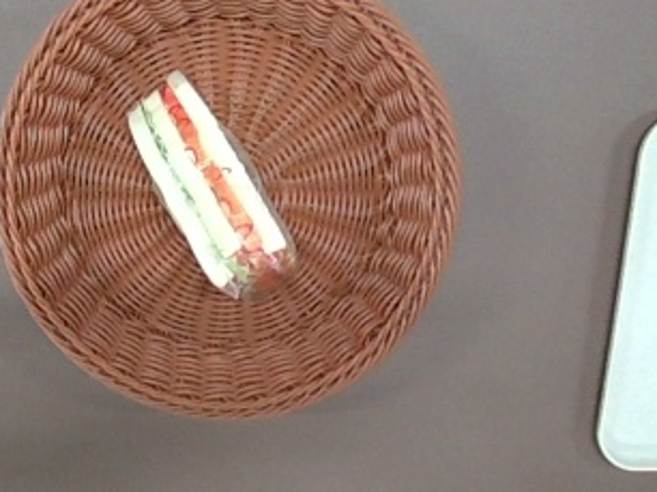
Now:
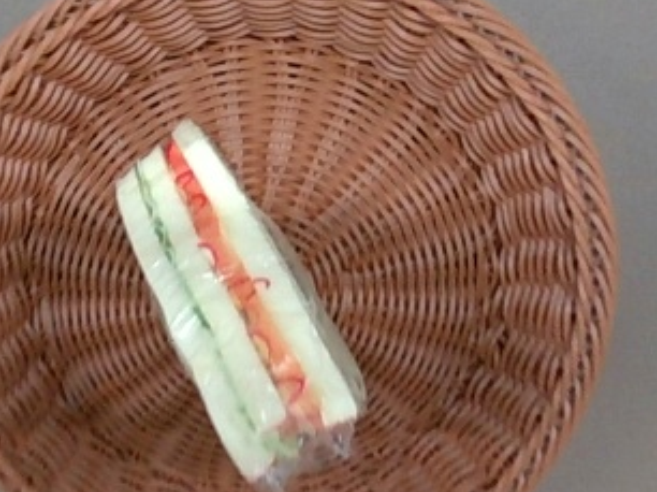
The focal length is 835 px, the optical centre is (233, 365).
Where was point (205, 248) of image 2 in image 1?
[188, 150]
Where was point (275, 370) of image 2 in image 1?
[234, 221]
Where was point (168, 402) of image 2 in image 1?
[162, 274]
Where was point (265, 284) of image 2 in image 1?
[228, 171]
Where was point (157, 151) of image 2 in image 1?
[155, 93]
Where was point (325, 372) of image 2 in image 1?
[266, 222]
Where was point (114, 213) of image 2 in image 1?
[126, 136]
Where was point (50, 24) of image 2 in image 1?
[88, 5]
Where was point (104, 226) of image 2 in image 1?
[118, 147]
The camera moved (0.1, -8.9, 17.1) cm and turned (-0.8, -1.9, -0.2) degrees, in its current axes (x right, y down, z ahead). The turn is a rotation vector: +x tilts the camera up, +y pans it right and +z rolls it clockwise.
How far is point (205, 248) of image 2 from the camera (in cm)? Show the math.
In image 1: (188, 150)
Lens distortion: small
Corrected for the turn = (188, 150) rotated by (0.8, 1.9, 0.2) degrees = (216, 138)
Disparity in y = 138 - 248 = -110 px
Pixels from centre = 138 - 365 = -227 px
Depth = (focal length · move down - pixels from centre · move ahead) / disparity = (835 · (-8.9) - (-227) · 17.1) / (-110) = (-7431.5 - (-3881.7)) / (-110) = -3549.8 / (-110) = 32.3 cm
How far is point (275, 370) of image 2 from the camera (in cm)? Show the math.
In image 1: (234, 221)
Lens distortion: small
Corrected for the turn = (234, 221) rotated by (0.8, 1.9, 0.2) degrees = (262, 209)
Disparity in y = 209 - 370 = -161 px
Pixels from centre = 209 - 365 = -156 px
Depth = (focal length · move down - pixels from centre · move ahead) / disparity = (835 · (-8.9) - (-156) · 17.1) / (-161) = (-7431.5 - (-2667.6)) / (-161) = -4763.9 / (-161) = 29.6 cm
